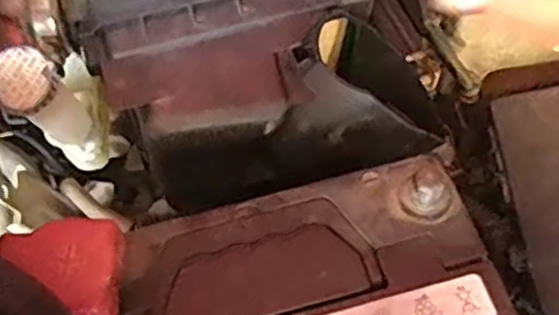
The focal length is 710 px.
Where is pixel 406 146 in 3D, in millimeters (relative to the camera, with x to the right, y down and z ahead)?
(80, -7, 447)

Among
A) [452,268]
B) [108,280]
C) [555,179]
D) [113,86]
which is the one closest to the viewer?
[108,280]

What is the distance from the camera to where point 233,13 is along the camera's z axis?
41.2 cm

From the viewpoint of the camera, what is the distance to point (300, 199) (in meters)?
0.387

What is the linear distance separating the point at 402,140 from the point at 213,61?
0.419ft

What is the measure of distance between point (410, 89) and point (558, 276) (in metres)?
0.156

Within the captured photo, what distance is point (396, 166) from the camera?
0.391 m

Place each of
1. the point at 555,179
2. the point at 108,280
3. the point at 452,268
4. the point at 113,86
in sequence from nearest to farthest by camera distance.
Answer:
the point at 108,280 → the point at 452,268 → the point at 113,86 → the point at 555,179

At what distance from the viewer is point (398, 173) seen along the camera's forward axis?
38.7 centimetres

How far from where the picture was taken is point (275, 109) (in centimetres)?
40.2

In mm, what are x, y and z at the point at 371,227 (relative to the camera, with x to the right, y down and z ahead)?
(48, 37, 375)

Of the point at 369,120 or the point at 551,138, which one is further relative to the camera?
the point at 551,138

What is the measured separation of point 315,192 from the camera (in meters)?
0.388

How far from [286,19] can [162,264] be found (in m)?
0.157

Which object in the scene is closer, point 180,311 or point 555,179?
point 180,311

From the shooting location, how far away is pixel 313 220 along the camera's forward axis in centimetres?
37.8

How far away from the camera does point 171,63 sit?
1.327 feet

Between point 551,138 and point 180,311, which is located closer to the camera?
point 180,311

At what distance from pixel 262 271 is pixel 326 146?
0.097 meters

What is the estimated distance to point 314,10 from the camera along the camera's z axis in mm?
417

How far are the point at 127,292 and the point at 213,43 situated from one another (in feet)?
0.484

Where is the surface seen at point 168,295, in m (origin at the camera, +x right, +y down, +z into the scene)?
(-0.056, 0.070, 0.360)
